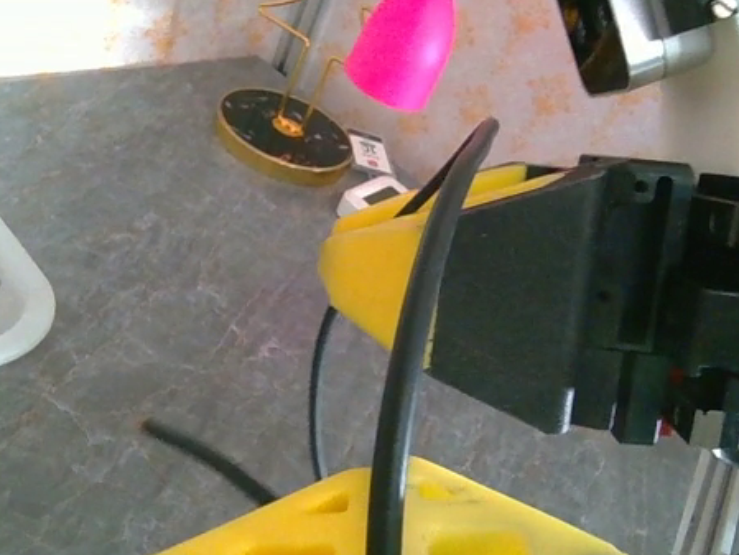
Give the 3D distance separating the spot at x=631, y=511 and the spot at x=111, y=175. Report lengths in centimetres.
52.3cm.

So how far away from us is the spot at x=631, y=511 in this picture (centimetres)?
52.7cm.

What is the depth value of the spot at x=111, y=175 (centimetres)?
56.7cm.

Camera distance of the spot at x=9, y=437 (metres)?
0.370m.

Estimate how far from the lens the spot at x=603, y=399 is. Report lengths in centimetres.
15.0cm.

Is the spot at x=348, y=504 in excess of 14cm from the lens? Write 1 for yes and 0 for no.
0

